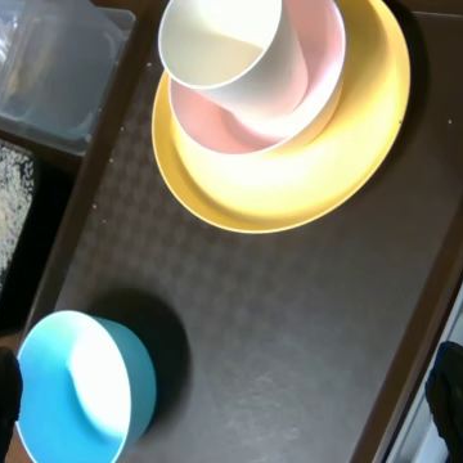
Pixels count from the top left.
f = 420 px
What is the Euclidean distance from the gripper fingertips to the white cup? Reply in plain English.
Around 0.195 meters to the white cup.
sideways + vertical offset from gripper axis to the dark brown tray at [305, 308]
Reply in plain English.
Move the gripper 0.056 meters right and 0.088 meters down.
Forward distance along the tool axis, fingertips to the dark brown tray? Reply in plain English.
Looks like 0.155 meters.
